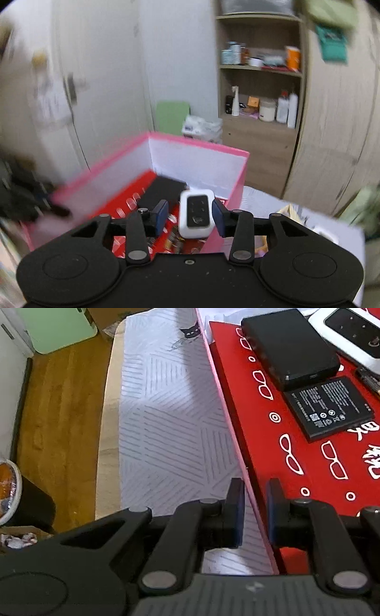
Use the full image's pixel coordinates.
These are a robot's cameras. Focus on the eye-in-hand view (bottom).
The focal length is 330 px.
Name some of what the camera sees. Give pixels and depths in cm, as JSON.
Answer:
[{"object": "white pocket router", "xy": [359, 333], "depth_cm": 25.8}, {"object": "black power bank", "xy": [290, 348], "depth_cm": 26.1}, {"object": "bin", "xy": [4, 490], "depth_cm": 92.1}, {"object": "flat phone battery", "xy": [326, 408], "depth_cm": 23.6}, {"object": "patterned bedsheet", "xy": [163, 403], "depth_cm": 30.5}]

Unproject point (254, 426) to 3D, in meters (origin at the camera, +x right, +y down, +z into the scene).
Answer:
(0.048, -0.026, 0.236)

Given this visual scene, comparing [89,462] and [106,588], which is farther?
[89,462]

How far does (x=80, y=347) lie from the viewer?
1469 mm

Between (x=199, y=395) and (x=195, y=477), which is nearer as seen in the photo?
(x=195, y=477)

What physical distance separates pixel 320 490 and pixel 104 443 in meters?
0.201

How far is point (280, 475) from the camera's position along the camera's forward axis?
0.217 m

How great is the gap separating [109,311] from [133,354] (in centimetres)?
104.2

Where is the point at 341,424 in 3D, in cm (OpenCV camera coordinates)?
(11.4, -2.6, 22.7)

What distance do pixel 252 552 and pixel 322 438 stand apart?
0.100 meters

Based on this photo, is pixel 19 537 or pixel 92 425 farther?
pixel 92 425

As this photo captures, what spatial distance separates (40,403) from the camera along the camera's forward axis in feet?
4.552

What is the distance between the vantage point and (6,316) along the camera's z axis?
4.320ft

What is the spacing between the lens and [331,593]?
57mm

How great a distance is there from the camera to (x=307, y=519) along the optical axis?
0.094 meters

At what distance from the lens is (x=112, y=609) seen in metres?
0.057

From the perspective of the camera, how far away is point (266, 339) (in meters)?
0.270

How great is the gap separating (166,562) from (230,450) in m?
0.202
